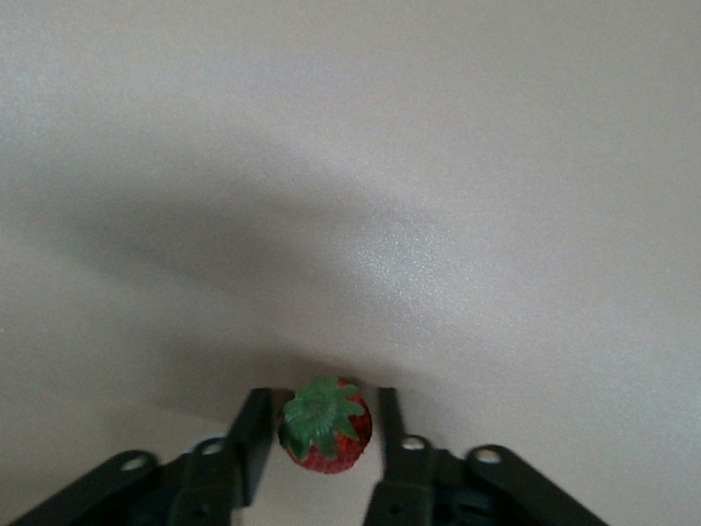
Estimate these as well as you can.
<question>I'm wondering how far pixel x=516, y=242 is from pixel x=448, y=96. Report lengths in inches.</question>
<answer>It's about 2.4 inches.</answer>
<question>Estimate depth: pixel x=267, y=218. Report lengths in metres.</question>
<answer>That's 0.154 metres.</answer>
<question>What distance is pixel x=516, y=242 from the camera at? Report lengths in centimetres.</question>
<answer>Roughly 16.5 centimetres from the viewpoint.</answer>
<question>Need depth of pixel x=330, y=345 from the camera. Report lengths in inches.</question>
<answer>It's about 6.3 inches away.</answer>
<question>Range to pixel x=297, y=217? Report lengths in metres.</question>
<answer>Maybe 0.155 metres.</answer>
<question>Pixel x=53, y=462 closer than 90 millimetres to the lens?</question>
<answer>No</answer>
